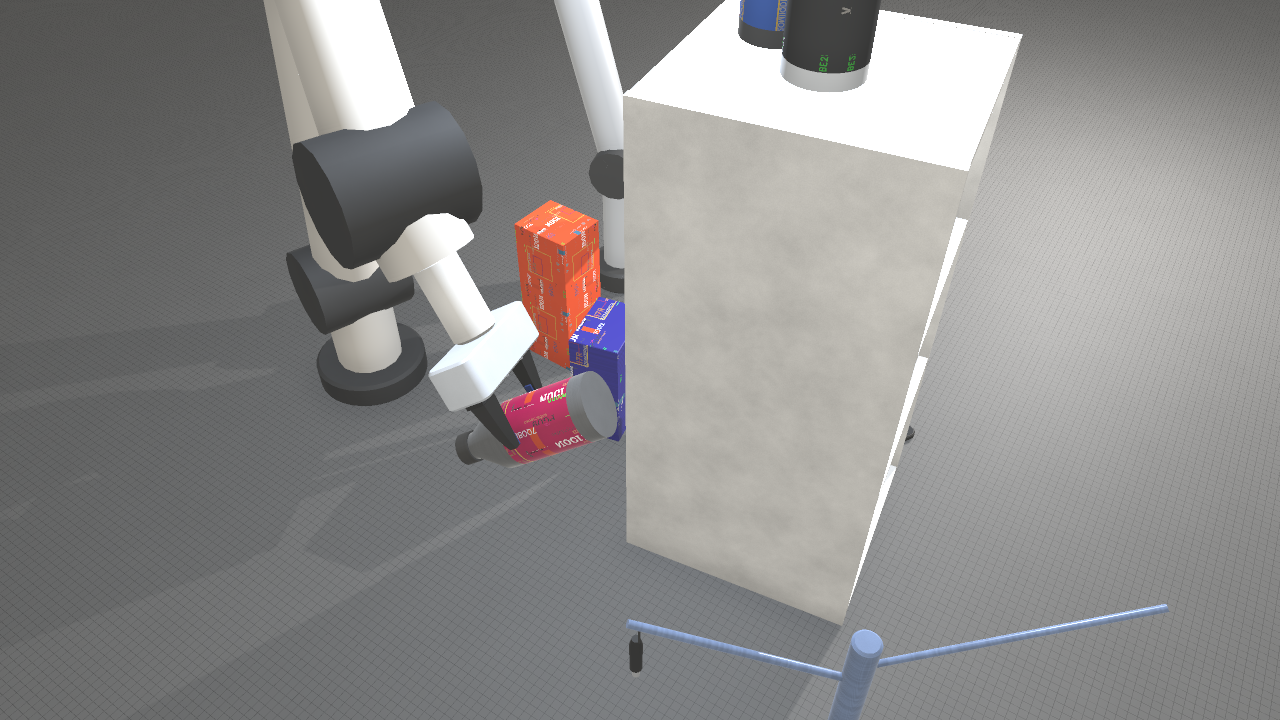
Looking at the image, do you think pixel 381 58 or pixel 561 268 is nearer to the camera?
pixel 381 58

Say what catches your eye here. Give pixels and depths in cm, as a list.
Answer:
- box [557, 274]: 114.2 cm

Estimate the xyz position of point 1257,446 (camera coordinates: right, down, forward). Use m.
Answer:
(0.771, 0.108, 1.147)

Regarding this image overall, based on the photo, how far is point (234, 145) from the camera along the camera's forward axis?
5.557 feet

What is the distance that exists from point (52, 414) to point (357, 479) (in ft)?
1.406

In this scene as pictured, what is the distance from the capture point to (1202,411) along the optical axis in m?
1.192

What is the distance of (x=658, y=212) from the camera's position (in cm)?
72.6

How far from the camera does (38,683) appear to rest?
0.904 metres

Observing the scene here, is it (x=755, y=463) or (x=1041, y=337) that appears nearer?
(x=755, y=463)

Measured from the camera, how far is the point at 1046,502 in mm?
1079

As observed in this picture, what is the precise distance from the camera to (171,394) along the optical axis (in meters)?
1.206

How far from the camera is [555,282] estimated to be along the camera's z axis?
45.41 inches

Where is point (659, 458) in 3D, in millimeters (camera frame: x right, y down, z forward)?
(19, 98, 916)

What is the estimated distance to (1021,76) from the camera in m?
1.924

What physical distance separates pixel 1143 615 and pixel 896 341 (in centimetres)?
24.7

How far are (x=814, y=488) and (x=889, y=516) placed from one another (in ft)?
0.854

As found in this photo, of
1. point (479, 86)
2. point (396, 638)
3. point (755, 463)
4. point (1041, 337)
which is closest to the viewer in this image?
point (755, 463)

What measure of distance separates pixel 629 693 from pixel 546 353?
19.77 inches
